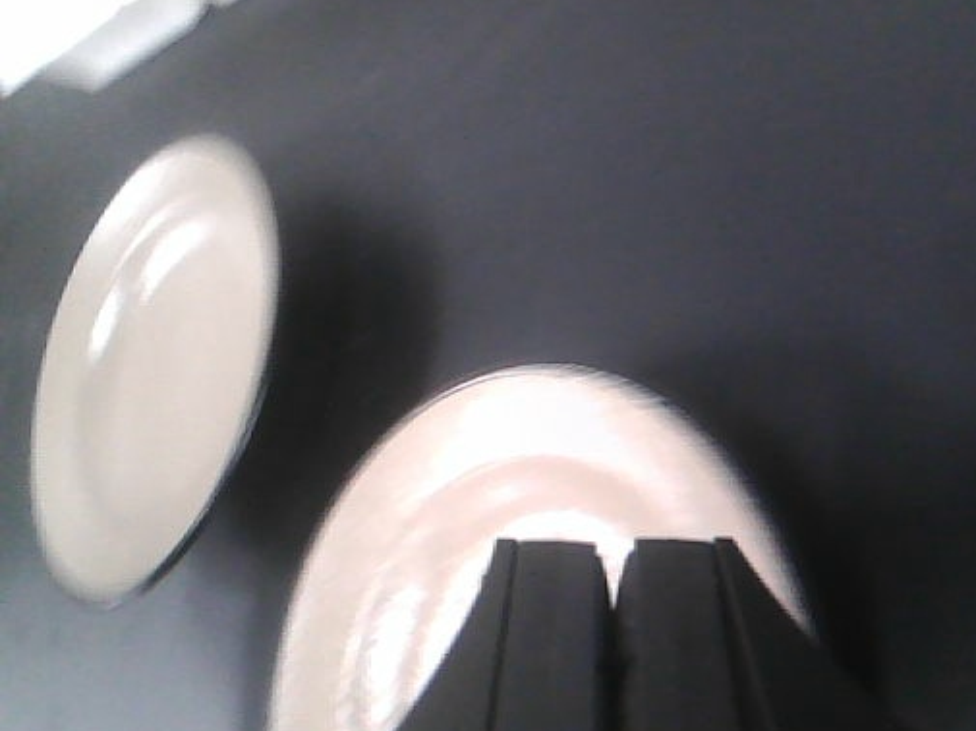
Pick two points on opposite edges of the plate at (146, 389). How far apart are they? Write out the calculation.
True span ≈ 21.6 cm
Opposite edges: (87, 597), (218, 138)
Apparent span = √((218 − 87)² + (597 − 138)²) = 477 px
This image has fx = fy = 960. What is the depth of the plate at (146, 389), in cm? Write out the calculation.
Distance = focal length × true span ÷ apparent span = 960 × 21.6 ÷ 477 = 43.5 cm
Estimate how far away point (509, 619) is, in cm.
9.6
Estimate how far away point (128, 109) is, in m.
0.628
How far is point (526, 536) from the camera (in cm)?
30.3
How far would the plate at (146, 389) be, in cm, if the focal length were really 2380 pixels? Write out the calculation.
Distance = focal length × true span ÷ apparent span = 2380 × 21.6 ÷ 477 = 107.8 cm
